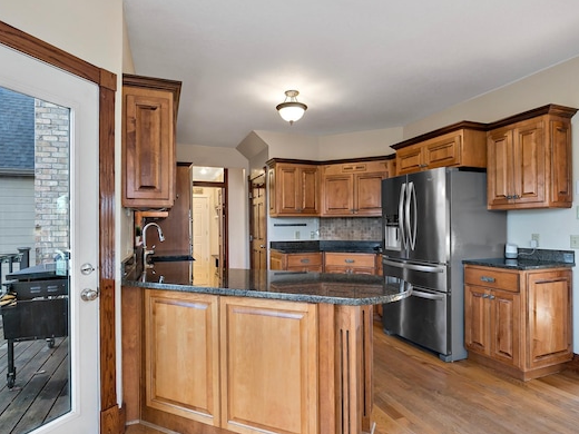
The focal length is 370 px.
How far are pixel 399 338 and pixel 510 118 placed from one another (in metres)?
2.35

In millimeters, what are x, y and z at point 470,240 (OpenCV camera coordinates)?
(1638, 219, 3365)

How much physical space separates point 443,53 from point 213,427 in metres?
3.14

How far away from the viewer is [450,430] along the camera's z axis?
2.13m

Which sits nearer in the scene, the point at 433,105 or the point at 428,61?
the point at 428,61

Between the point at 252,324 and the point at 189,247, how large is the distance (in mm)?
3324

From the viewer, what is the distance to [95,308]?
76.5 inches

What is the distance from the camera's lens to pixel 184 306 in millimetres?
2004

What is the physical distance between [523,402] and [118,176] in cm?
300

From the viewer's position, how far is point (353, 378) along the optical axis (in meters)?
1.67

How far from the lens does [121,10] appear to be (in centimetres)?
219

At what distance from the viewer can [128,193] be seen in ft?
7.24

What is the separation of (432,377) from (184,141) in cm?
482

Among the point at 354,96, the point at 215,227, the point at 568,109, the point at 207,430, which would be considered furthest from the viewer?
the point at 215,227

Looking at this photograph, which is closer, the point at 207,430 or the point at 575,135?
the point at 207,430

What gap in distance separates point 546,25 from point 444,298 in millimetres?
2197

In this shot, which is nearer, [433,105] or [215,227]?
[433,105]

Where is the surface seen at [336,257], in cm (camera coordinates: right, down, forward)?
(63, 55, 493)

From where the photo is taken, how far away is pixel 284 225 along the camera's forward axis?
548 cm

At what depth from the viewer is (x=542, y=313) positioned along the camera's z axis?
9.55 feet

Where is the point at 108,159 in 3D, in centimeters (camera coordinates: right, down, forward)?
(-100, -32, 201)

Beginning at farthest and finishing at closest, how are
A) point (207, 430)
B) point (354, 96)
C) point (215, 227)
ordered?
point (215, 227), point (354, 96), point (207, 430)

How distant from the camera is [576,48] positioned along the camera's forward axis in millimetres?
2936
